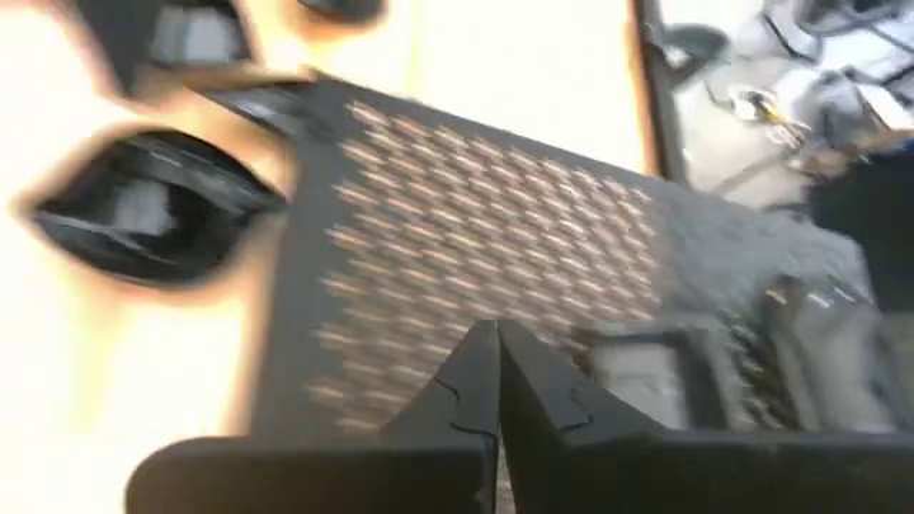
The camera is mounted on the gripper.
Which direction, left or right, aligns the end effector with the rounded plate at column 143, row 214? Answer: left
What advance is still needed to bring the fingertips level with the rounded plate? Answer: 127 millimeters
